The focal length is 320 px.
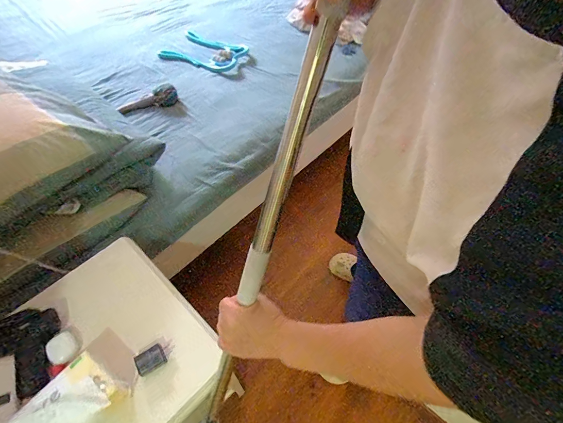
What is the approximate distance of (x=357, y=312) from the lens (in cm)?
39.6

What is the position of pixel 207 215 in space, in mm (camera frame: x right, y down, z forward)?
(-220, 11, 947)

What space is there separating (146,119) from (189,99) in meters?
0.179

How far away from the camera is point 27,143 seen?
2.014 feet

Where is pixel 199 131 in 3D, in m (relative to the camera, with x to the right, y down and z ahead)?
(-0.279, -0.272, 1.088)

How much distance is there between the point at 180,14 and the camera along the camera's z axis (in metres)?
1.566

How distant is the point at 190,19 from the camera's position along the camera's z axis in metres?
1.535

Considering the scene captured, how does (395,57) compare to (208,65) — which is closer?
(395,57)

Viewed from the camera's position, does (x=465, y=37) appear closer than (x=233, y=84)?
Yes

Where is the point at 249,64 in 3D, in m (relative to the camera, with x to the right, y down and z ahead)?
(-0.131, -0.601, 1.312)

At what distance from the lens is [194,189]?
935mm

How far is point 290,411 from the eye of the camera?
3.149ft

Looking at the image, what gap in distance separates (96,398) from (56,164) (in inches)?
17.56

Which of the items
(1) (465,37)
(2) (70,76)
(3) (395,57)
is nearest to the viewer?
(1) (465,37)

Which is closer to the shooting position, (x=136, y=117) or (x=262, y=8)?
(x=136, y=117)

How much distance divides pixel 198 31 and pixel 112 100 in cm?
57.9

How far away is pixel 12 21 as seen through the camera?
137.6cm

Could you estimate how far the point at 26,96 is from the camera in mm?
692

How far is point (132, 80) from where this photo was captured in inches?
48.40

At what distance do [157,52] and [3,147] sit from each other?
0.932m

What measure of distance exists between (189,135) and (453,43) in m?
0.990

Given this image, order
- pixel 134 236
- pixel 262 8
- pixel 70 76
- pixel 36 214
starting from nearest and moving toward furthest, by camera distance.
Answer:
pixel 36 214 → pixel 134 236 → pixel 70 76 → pixel 262 8

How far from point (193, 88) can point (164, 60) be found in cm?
22.8
